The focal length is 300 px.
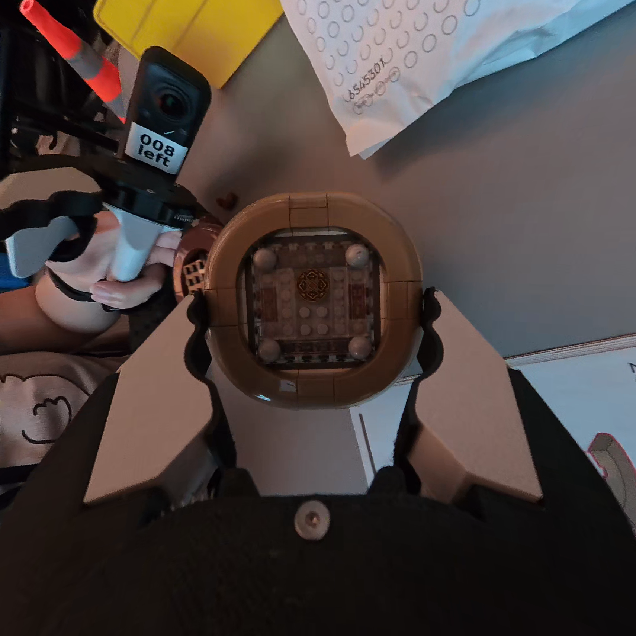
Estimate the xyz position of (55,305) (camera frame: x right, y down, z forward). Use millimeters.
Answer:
(-341, -17, 388)

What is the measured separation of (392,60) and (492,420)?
0.162 meters

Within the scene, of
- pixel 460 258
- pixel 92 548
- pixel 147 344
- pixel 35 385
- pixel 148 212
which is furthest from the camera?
pixel 35 385

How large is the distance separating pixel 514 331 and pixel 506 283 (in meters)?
0.024

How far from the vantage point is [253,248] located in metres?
0.127

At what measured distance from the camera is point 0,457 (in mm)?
301

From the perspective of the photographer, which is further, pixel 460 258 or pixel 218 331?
pixel 460 258

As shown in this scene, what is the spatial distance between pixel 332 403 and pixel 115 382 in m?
0.083

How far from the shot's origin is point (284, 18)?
0.767ft

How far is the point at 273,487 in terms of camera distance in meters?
0.236

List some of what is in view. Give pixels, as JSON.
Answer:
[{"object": "tan rounded-square brick ring", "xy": [312, 300]}]

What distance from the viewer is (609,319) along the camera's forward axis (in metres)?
0.127

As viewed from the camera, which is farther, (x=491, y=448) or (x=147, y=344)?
(x=147, y=344)

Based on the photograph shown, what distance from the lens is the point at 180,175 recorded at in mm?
318

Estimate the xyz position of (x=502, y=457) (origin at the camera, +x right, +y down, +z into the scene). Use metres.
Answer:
(0.039, 0.029, 0.064)

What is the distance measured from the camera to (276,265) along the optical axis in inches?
5.07

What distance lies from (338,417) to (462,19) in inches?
8.33

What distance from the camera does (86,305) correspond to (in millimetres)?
390
